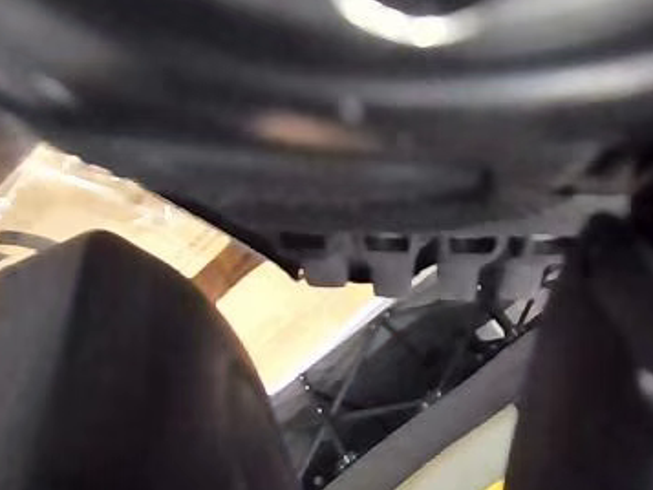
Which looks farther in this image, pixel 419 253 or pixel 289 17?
pixel 419 253

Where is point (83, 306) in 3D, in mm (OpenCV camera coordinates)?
(-43, 12, 107)

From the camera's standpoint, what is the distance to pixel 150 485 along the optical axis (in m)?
0.10

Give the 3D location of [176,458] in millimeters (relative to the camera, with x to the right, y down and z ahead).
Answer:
(-28, 40, 102)

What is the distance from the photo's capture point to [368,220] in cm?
6.6

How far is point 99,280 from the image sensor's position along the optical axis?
0.11 metres

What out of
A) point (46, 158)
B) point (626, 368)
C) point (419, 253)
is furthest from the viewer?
point (46, 158)

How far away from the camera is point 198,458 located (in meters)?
0.10

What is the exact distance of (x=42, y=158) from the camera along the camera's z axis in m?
0.30

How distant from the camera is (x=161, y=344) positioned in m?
0.11

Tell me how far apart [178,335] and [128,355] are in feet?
0.04

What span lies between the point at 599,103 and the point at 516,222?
20 millimetres

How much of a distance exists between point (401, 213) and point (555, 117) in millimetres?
21

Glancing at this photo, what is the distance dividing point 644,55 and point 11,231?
338mm

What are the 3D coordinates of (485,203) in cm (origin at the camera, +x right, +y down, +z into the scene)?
(1.7, -0.5, 5.9)

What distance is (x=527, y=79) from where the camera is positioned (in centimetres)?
4.5

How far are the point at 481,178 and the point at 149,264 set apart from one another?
0.300 feet

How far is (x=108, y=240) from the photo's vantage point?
4.96 inches

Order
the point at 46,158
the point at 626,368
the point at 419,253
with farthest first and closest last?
1. the point at 46,158
2. the point at 419,253
3. the point at 626,368

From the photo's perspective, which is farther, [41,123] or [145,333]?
[145,333]

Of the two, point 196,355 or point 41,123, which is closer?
point 41,123

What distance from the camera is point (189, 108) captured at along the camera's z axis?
0.176 feet
